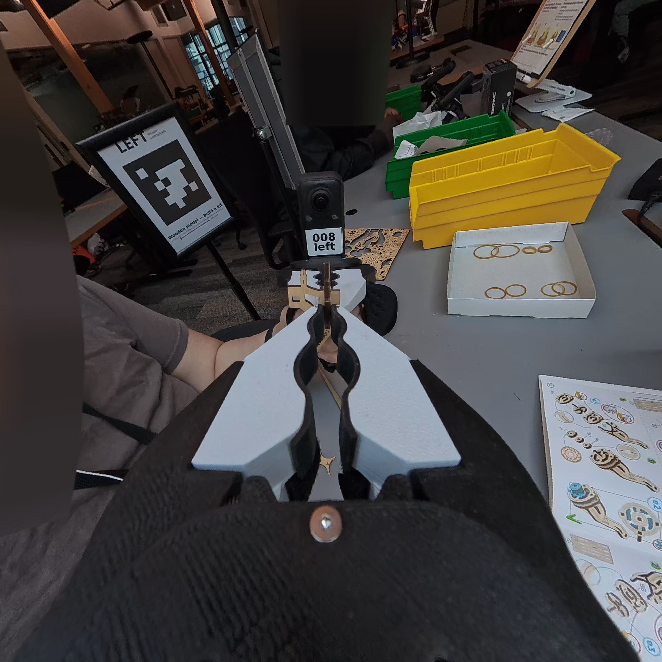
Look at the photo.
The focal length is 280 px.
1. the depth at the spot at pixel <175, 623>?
About 4.0 cm
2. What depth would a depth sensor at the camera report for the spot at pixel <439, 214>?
About 49.7 cm
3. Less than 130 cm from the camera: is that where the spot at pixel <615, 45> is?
No
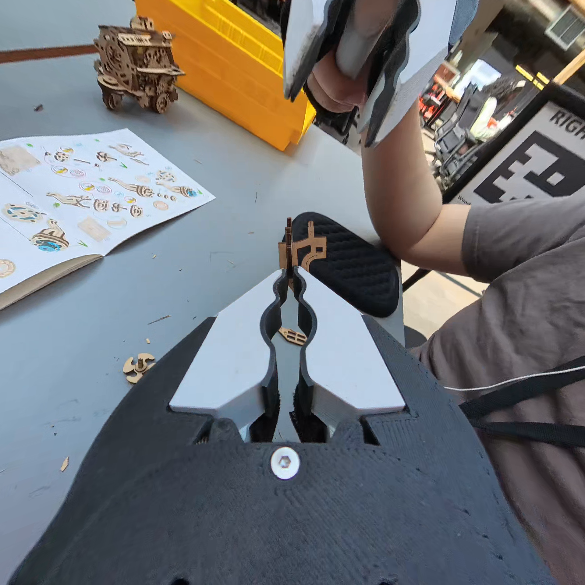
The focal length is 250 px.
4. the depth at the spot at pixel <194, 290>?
About 23.5 cm
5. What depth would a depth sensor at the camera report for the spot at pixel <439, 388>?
About 6.9 cm
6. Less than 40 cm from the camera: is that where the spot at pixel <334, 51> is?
Yes
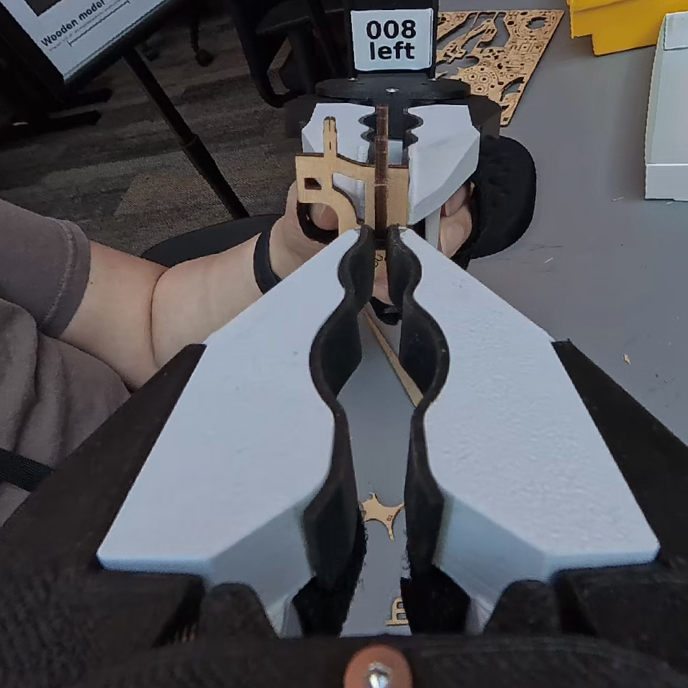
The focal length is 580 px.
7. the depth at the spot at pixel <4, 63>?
About 252.7 cm
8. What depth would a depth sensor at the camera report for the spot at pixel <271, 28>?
About 109.9 cm
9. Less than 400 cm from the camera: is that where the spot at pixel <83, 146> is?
Yes
